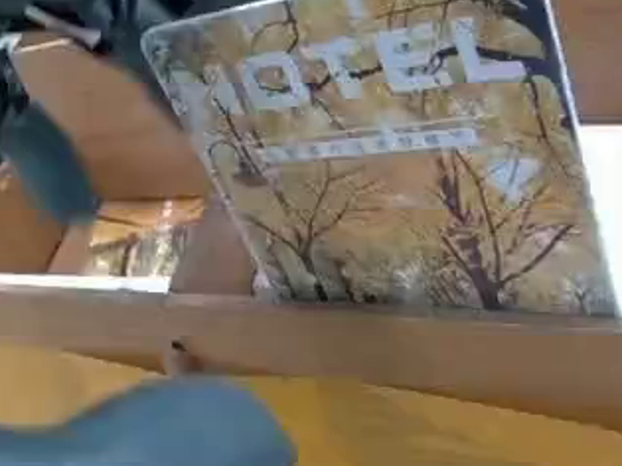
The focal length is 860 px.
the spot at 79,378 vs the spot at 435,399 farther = The spot at 79,378.
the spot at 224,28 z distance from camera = 0.106 m.
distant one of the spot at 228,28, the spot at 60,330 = The spot at 60,330.
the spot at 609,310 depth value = 0.113 m.
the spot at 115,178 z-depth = 0.249 m.
